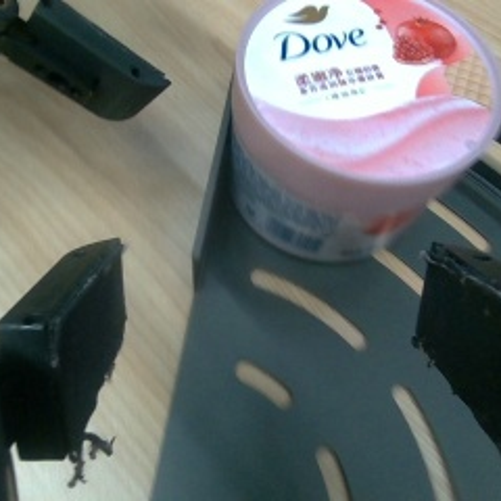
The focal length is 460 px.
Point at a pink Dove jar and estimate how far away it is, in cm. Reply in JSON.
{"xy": [366, 88], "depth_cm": 15.6}
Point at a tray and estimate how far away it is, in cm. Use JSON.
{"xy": [318, 414], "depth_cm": 17.9}
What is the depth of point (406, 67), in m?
0.161
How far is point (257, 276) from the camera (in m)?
0.202
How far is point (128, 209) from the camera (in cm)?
21.4
